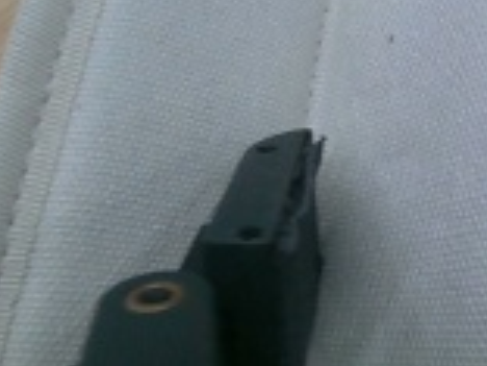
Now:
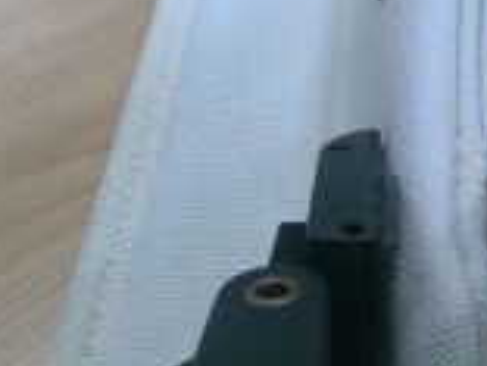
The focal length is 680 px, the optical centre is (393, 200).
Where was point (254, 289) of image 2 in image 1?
on the gripper
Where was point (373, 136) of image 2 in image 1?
moved
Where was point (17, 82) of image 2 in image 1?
out of view
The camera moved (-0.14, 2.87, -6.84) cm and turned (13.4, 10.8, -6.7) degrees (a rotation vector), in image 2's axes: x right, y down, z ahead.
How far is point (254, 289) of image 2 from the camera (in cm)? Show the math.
Match in image 1: it moves with the camera, so can't triangulate
Estimated depth ≈ 7.6 cm
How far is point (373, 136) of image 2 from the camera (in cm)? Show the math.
Match in image 1: it moved, so can't triangulate
Estimated depth ≈ 11.1 cm
